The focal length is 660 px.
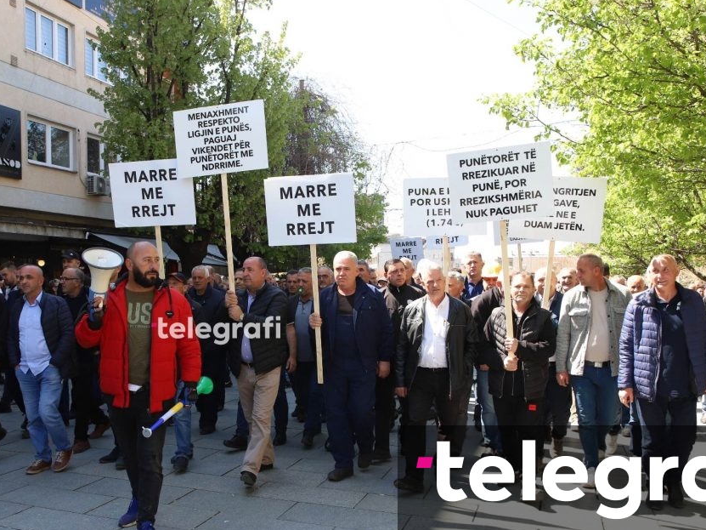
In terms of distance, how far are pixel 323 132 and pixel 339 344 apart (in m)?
17.4

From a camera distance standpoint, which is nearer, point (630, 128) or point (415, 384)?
point (415, 384)

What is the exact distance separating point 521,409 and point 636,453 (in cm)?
117

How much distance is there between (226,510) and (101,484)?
4.53 feet

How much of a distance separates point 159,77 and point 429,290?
13157mm

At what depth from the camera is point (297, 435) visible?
7.82 m

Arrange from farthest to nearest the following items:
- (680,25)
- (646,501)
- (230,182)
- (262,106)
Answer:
(230,182)
(680,25)
(262,106)
(646,501)

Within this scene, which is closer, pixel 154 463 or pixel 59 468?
pixel 154 463

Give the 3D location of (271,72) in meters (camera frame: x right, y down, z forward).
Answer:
(-2.22, -5.19, 17.69)

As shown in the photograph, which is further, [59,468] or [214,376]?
[214,376]

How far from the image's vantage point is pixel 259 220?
747 inches

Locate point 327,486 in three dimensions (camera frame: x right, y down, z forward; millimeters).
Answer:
(-231, 1954, 5830)

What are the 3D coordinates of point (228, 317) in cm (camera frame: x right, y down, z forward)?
(-123, 52, 642)

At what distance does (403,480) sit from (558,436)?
201 centimetres

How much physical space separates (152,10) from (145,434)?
47.0 ft

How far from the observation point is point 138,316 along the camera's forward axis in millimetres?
4607

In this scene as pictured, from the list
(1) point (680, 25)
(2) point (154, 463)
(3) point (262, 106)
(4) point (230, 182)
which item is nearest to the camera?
(2) point (154, 463)

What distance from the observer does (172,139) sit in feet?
52.8

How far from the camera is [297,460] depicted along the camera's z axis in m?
6.68

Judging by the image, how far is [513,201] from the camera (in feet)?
21.3

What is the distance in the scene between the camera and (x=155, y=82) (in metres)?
16.7

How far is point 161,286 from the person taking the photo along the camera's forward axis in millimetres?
4731

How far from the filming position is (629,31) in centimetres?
982
